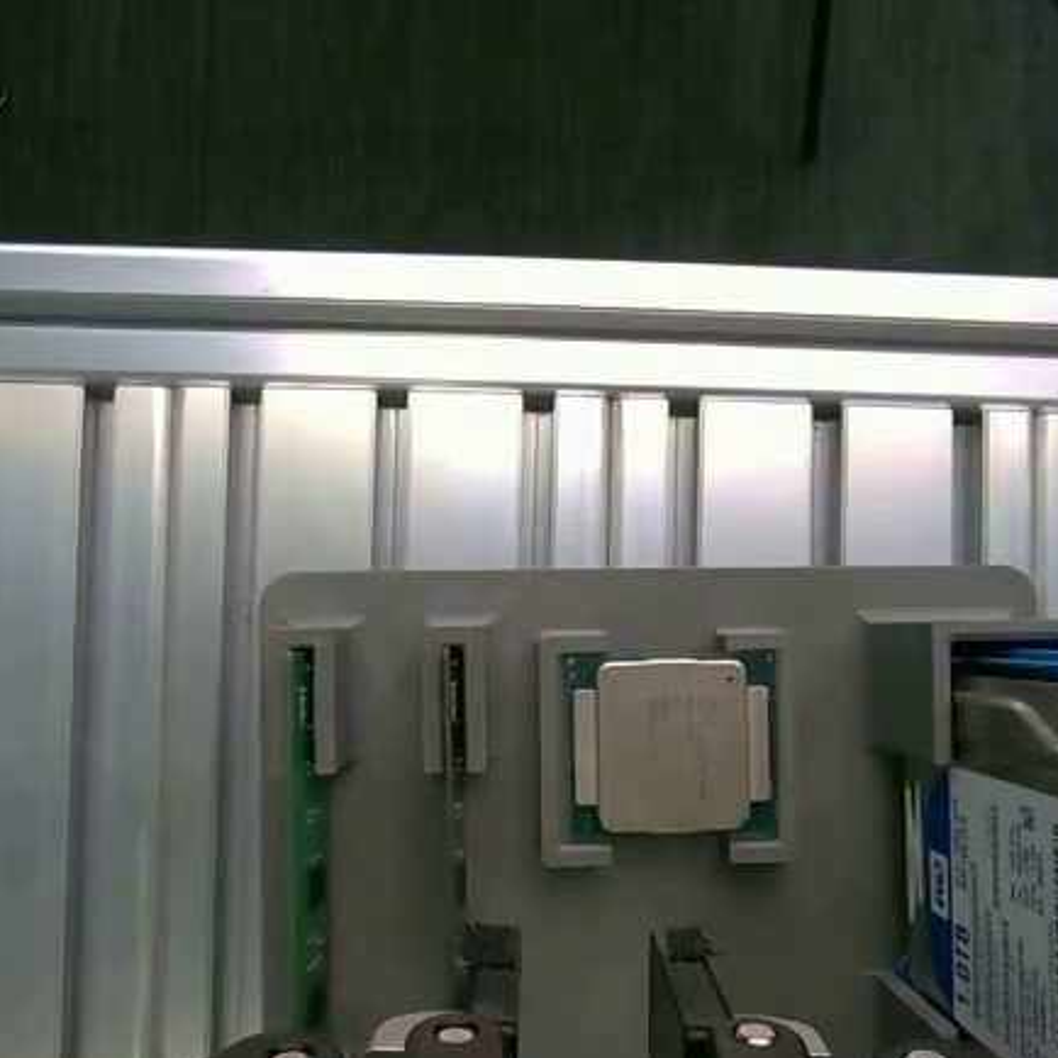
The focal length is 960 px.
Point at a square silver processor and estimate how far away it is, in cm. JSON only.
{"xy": [669, 713], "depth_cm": 23.9}
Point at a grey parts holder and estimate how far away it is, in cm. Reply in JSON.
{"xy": [798, 903], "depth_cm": 25.2}
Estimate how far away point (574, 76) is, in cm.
112.7
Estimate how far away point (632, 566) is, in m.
0.26
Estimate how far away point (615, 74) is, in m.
1.13
